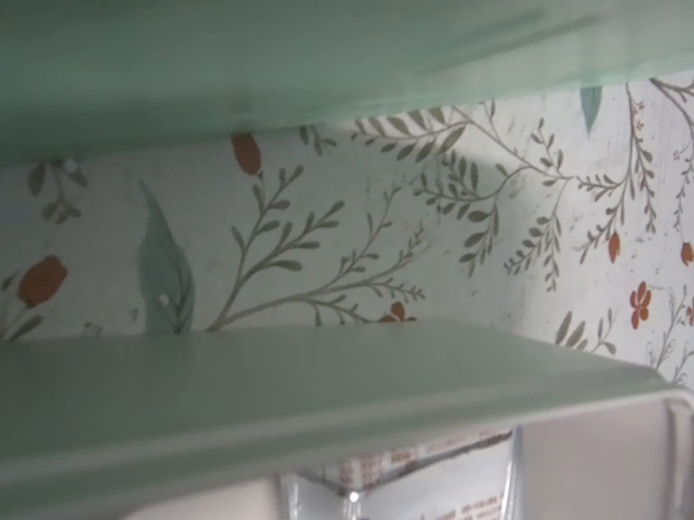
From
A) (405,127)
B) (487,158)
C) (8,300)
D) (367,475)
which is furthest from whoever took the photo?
(487,158)

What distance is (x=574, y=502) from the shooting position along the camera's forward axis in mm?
146

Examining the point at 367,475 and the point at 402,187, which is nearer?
the point at 367,475

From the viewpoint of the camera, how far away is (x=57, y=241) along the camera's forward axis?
0.290 feet

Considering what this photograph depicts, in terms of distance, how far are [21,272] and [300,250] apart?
0.202ft

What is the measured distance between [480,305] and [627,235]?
3.26 inches

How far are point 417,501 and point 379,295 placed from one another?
4.9 cm

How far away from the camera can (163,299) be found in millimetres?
102

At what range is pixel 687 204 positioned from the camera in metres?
0.238

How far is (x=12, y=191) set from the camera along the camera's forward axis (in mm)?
83

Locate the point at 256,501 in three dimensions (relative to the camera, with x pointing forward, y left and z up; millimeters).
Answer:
(114, 22, -53)

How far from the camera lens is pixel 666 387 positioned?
0.113 metres

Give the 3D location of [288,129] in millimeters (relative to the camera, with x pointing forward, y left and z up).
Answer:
(118, 14, 29)

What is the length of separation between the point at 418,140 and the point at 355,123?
22 mm

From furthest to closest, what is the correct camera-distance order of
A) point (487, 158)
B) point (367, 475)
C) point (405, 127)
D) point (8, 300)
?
point (487, 158) > point (405, 127) > point (367, 475) > point (8, 300)

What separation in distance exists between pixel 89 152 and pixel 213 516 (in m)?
0.078

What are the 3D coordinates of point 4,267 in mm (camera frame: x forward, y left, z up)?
(83, 63, -1)

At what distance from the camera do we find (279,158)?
11.7 cm

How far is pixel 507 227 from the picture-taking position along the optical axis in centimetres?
16.8

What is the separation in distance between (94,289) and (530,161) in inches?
5.43

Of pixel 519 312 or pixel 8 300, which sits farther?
pixel 519 312

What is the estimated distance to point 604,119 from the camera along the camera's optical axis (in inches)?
7.70

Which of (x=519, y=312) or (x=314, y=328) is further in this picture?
(x=519, y=312)
